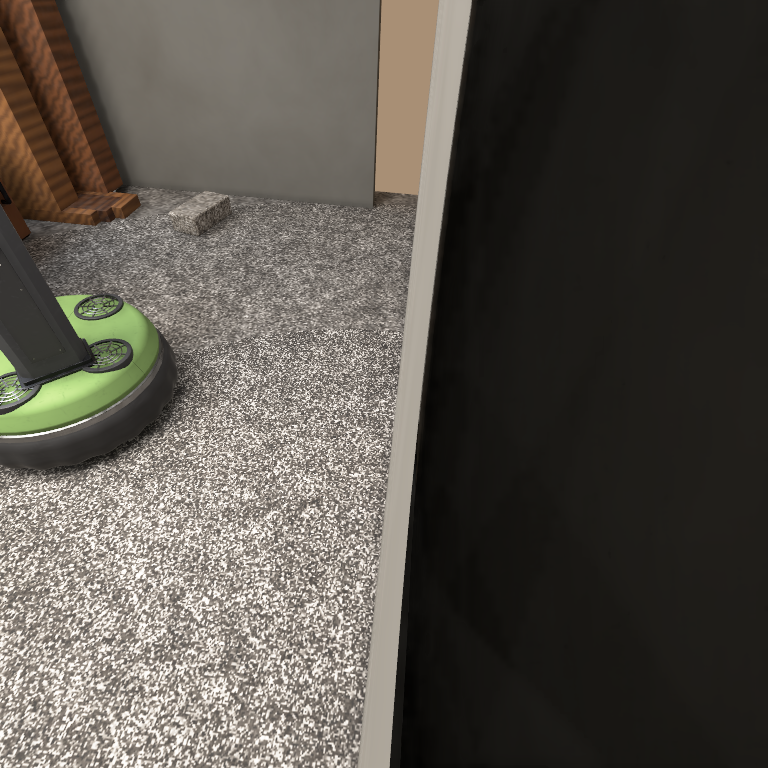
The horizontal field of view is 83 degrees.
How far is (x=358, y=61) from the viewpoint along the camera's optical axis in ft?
6.557

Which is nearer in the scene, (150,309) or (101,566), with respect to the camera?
(101,566)

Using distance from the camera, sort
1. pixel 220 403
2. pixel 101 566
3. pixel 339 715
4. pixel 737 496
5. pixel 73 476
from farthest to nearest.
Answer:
1. pixel 220 403
2. pixel 73 476
3. pixel 101 566
4. pixel 339 715
5. pixel 737 496

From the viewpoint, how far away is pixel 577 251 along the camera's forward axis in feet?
0.698

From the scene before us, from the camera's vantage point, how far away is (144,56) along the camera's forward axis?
206.7 cm

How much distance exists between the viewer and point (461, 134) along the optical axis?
0.949 metres

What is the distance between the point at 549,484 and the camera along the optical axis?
217mm

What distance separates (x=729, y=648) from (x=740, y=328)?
74 mm

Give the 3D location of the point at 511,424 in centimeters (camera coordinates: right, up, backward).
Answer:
(8.8, -2.8, -29.8)

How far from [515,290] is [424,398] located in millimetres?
924

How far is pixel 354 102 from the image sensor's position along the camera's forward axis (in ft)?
6.946

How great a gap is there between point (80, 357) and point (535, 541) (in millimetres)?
1285

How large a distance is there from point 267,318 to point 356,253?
25.12 inches

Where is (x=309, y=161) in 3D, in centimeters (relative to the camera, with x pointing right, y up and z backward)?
(-40.3, 120.3, -233.5)

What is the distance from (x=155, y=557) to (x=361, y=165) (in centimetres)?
208.6

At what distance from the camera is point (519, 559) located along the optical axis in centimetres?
25.1

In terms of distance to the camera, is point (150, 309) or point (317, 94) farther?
point (317, 94)

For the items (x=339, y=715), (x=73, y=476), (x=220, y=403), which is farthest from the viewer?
(x=220, y=403)

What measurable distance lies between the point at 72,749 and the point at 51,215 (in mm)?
2309

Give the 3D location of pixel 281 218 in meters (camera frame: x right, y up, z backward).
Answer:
(-0.556, 0.897, -2.341)

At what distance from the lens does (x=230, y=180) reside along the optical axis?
2450 millimetres

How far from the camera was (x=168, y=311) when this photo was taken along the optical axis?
1.732m

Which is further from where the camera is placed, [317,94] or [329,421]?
[317,94]
